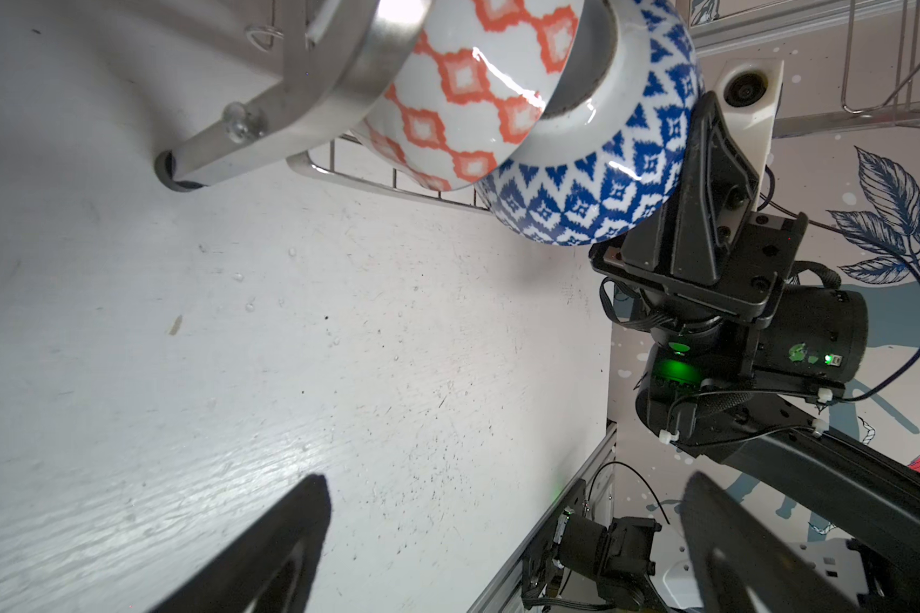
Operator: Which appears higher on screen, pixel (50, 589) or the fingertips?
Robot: the fingertips
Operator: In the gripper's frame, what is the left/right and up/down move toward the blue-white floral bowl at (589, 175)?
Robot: 35 mm to the right / 59 mm up
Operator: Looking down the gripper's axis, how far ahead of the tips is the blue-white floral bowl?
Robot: 80 mm
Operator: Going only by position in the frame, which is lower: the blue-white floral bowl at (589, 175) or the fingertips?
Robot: the fingertips
